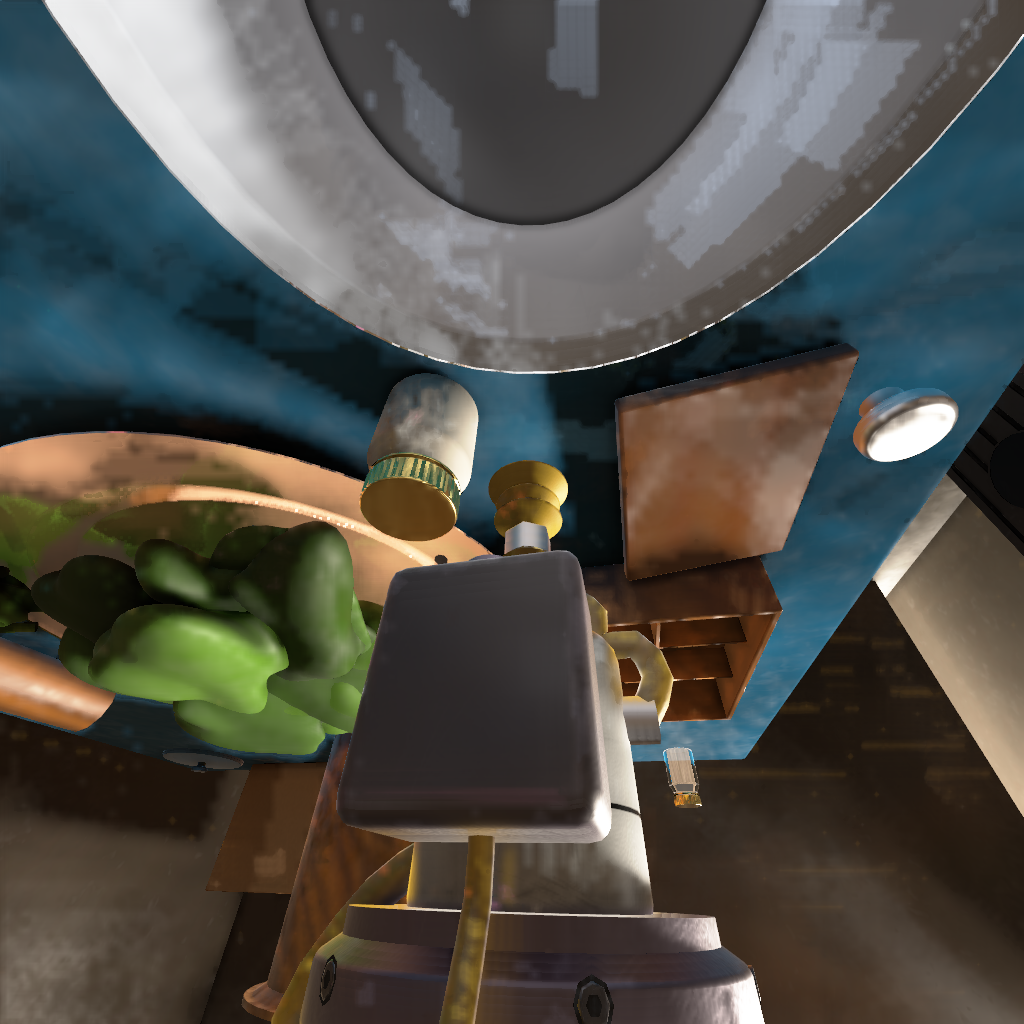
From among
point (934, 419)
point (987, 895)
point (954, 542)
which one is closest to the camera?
point (934, 419)

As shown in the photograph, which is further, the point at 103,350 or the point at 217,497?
the point at 217,497

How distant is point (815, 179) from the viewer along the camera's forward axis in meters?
0.101

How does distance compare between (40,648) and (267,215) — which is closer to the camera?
(267,215)

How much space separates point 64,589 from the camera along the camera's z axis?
0.342 m

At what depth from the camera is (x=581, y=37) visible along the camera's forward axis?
0.153 metres

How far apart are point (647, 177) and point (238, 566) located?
34.7cm

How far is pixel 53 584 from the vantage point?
352mm

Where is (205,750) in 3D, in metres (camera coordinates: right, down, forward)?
(-0.703, 0.547, 0.987)

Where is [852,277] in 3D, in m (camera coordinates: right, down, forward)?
(0.168, -0.116, 0.212)

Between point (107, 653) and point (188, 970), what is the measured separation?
5.623 feet

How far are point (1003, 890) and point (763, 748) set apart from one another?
0.574 m

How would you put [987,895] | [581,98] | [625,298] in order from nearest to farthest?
[625,298] → [581,98] → [987,895]

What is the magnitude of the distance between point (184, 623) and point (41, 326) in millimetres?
187

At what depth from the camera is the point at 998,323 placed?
227 mm

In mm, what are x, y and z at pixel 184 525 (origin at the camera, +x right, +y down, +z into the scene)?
(-278, 11, 365)

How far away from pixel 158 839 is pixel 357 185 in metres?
1.806

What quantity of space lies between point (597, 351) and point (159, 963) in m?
1.977

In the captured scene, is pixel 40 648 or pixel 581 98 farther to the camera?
pixel 40 648

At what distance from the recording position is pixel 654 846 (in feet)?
4.348

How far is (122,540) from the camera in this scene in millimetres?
383

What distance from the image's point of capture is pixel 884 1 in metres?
0.096

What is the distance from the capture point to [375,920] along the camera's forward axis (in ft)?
0.180
